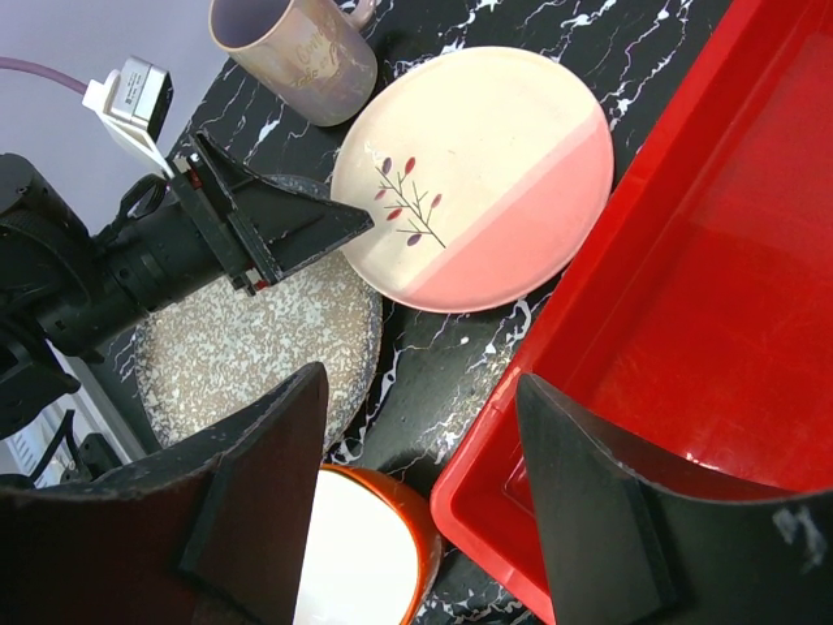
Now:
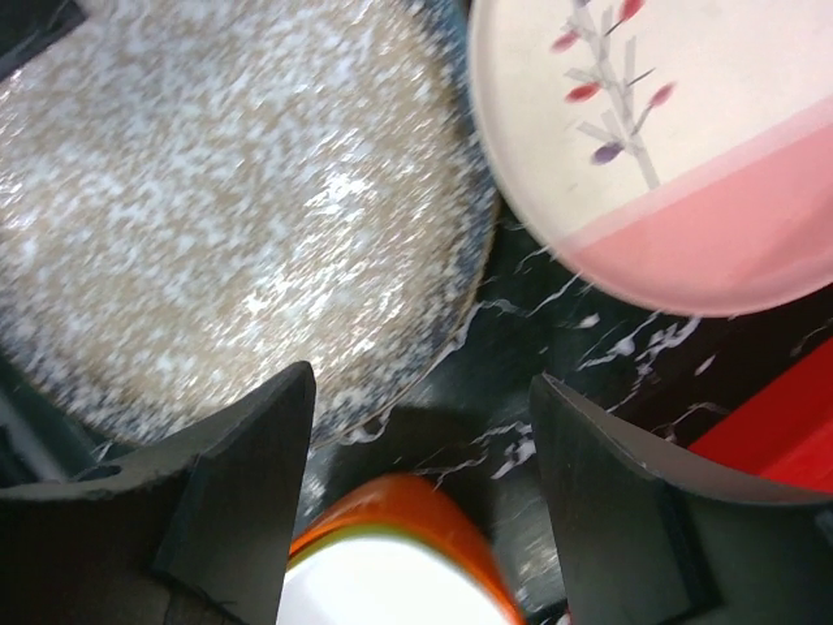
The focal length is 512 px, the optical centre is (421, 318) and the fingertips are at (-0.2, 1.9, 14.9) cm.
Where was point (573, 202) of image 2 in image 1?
[402, 270]
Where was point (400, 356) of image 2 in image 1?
[353, 392]
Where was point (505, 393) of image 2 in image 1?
[428, 403]
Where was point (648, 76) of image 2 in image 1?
[426, 195]
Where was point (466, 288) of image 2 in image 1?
[376, 338]
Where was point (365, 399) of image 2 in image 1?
[339, 424]
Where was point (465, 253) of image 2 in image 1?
[373, 320]
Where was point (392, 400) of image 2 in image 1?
[351, 419]
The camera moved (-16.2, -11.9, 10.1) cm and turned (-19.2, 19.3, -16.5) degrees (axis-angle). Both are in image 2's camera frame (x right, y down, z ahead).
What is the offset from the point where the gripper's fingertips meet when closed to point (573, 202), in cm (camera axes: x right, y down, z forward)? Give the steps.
Same point in image 1: (402, 270)
Lens distortion: small
With the camera's turn undone = (402, 270) rotated by (19.2, -19.3, 16.5) degrees = (255, 42)
Shift in x = 255 − 573 = -318 px
Pixels from centre = 255 − 421 = -166 px
Depth = (focal length × move right − pixels from centre × move ahead) ÷ shift = (512 × (-16.2) − (-166) × 10.1) ÷ (-318) = (-8294.4 − (-1676.6)) ÷ (-318) = -6617.8 ÷ (-318) = 20.8 cm
Right of the camera = (x − centre x) × depth ÷ focal length = (573 − 421) × 20.8 ÷ 512 = 6.2 cm
Down from the camera = (y − centre y) × depth ÷ focal length = (202 − 318) × 20.8 ÷ 512 = -4.7 cm
Offset = (right, down, depth) − fingertips = (6.2, -4.7, 20.8) − (-0.2, 1.9, 14.9) = (6.4, -6.6, 5.9) cm
Is that point where the fingertips would close? no
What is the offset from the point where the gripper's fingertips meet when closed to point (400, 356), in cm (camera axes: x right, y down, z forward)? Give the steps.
Same point in image 1: (353, 392)
Lens distortion: small
With the camera's turn undone = (353, 392) rotated by (19.2, -19.3, 16.5) degrees = (165, 165)
Shift in x = 165 − 400 = -235 px
Pixels from centre = 165 − 421 = -256 px
Depth = (focal length × move right − pixels from centre × move ahead) ÷ shift = (512 × (-16.2) − (-256) × 10.1) ÷ (-235) = (-8294.4 − (-2585.6)) ÷ (-235) = -5708.8 ÷ (-235) = 24.3 cm
Right of the camera = (x − centre x) × depth ÷ focal length = (400 − 421) × 24.3 ÷ 512 = -1.0 cm
Down from the camera = (y − centre y) × depth ÷ focal length = (356 − 318) × 24.3 ÷ 512 = 1.8 cm
Offset = (right, down, depth) − fingertips = (-1.0, 1.8, 24.3) − (-0.2, 1.9, 14.9) = (-0.8, -0.1, 9.4) cm
Is that point where the fingertips would close? no
